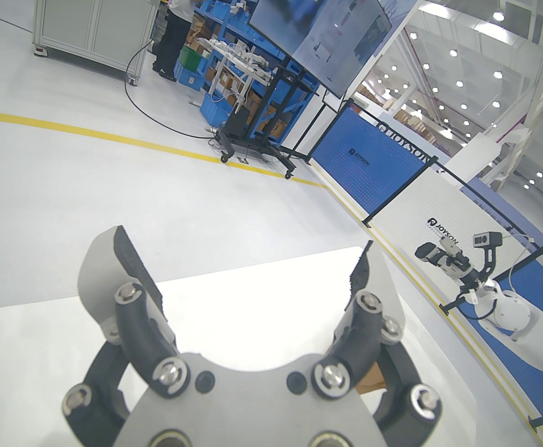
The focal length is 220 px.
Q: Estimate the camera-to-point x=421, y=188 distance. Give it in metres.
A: 2.8 metres
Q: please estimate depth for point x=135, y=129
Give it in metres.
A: 1.6 metres
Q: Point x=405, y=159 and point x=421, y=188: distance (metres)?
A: 0.4 metres
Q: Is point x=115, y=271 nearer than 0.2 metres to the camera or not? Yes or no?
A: yes
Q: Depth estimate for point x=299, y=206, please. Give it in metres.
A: 2.4 metres
